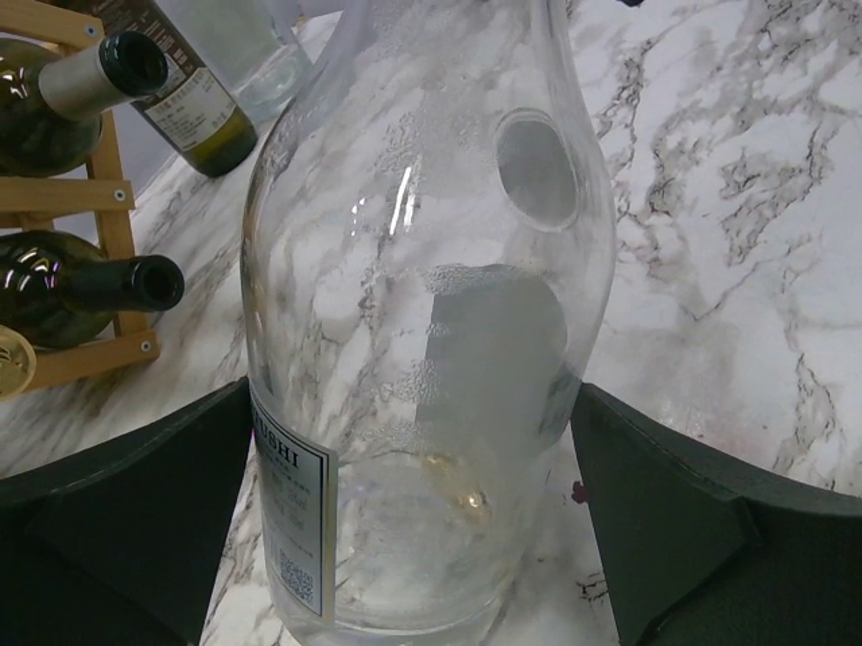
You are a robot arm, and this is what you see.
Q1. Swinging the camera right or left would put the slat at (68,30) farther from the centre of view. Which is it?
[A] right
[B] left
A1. A

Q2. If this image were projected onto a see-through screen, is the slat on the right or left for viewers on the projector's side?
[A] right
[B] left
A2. B

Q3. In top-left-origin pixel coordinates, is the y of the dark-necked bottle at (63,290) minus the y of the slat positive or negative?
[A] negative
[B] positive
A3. B

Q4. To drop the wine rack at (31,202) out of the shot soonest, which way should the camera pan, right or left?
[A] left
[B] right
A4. B

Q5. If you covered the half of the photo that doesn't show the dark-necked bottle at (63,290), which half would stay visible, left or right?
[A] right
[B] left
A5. B

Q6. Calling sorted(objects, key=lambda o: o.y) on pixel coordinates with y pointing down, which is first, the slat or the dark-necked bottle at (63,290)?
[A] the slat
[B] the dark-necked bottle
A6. A

